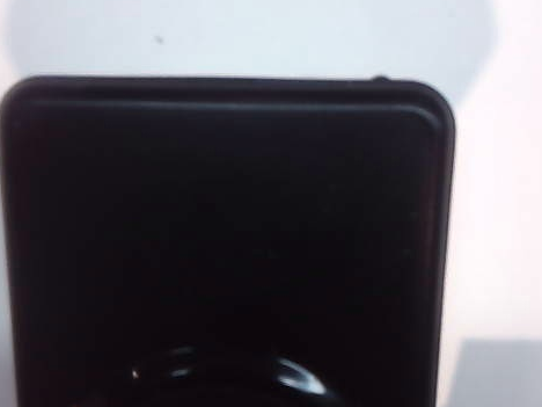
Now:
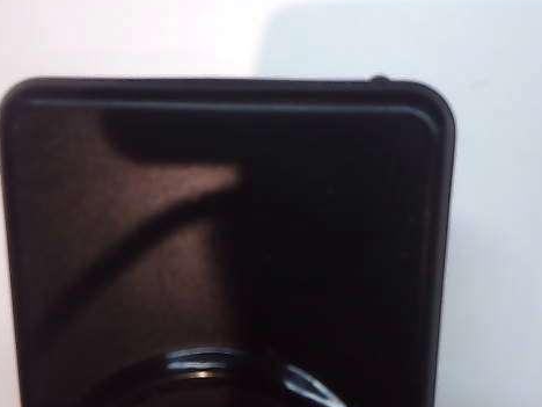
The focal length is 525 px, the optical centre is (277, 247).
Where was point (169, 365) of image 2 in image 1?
moved
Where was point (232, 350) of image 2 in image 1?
moved
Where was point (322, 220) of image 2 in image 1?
moved
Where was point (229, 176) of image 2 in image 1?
moved
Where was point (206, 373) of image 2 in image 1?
moved
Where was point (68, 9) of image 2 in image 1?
out of view
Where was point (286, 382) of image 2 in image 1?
moved
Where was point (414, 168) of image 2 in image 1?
on the gripper
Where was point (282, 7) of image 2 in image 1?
out of view
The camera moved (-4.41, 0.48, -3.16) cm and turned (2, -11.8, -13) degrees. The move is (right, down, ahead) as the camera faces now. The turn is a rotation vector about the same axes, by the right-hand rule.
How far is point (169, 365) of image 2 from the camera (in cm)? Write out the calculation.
In image 1: it moved, so can't triangulate
Depth by eye ~ 7.7 cm
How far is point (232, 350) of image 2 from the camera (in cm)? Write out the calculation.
In image 1: it moved, so can't triangulate
Depth by eye ~ 7.7 cm
